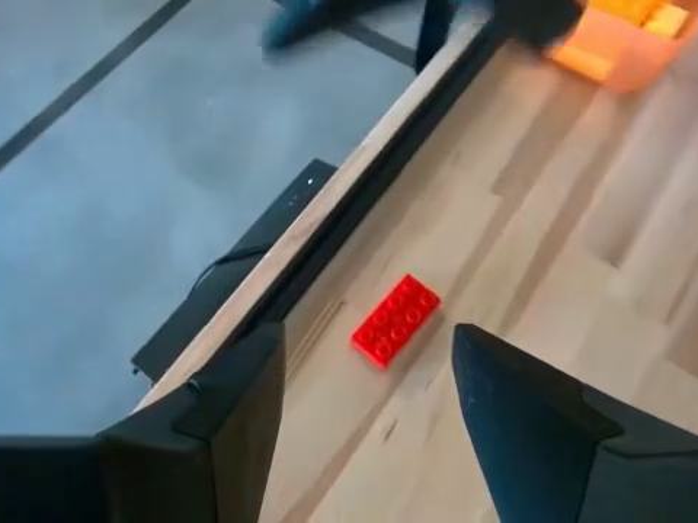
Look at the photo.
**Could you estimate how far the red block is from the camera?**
12.7 inches

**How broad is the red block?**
1.2 inches

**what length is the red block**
2.5 inches

